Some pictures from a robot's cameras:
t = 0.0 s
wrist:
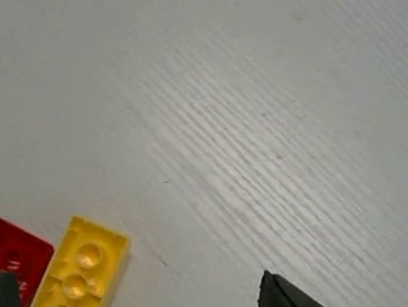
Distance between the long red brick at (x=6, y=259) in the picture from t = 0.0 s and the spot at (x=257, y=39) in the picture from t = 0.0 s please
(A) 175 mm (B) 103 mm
A
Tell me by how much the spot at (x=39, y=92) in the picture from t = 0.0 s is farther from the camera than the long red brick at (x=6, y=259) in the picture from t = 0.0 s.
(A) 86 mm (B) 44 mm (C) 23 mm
B
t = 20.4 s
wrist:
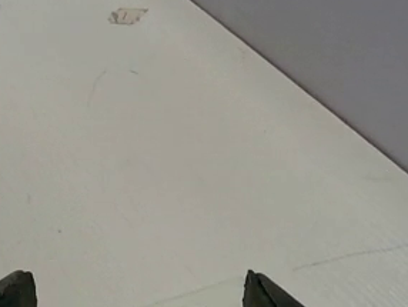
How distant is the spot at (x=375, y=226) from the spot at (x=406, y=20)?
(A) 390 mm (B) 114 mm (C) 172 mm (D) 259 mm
B
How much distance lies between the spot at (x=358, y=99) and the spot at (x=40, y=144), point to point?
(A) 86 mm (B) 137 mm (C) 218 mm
C
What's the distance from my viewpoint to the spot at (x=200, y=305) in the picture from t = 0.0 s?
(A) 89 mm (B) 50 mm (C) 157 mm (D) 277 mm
D
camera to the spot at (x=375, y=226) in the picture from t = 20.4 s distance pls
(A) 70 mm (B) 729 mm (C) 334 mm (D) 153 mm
C
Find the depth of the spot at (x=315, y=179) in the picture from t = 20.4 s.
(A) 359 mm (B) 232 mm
A
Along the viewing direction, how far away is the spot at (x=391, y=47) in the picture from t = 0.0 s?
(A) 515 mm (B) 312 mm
B
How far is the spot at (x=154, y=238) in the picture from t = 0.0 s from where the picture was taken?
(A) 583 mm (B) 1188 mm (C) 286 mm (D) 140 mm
C
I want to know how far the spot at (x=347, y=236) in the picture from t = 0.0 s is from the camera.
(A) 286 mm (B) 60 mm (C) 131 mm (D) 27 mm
A
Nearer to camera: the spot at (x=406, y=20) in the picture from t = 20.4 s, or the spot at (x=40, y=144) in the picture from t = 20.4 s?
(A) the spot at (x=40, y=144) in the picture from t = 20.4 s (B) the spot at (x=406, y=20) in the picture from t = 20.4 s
B
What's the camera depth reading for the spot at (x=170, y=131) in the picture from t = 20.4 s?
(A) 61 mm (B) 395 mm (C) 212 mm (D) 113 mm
B
